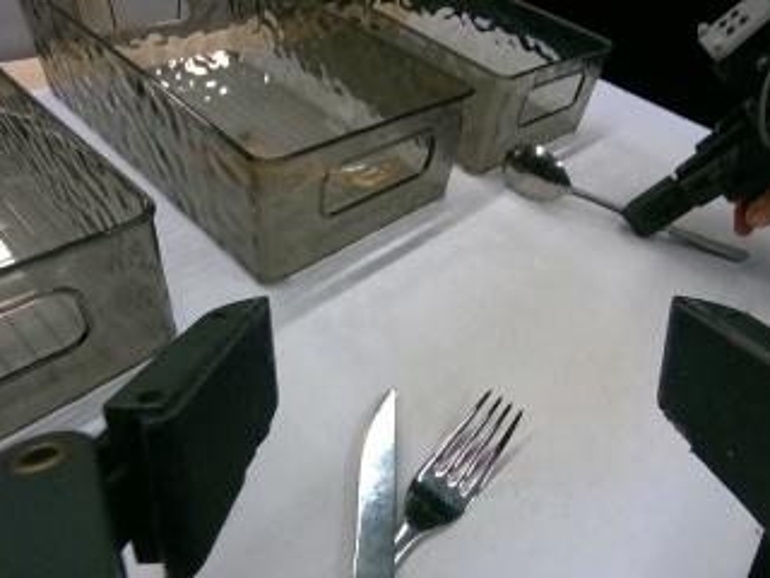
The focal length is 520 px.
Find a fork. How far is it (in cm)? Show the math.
Location: (448, 485)
Endpoints: (426, 466), (472, 500)
Apparent size = √((472 − 426)² + (500 − 466)²) = 57 px
Actual size ≈ 2.3 cm
Depth = focal length × actual size / apparent size = 520 × 2.3 / 57 = 21.0 cm
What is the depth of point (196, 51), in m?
0.43
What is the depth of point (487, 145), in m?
0.37
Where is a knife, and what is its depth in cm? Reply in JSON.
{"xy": [376, 482], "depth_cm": 20.8}
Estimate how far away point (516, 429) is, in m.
0.24
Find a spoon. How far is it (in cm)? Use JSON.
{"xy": [535, 177], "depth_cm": 36.7}
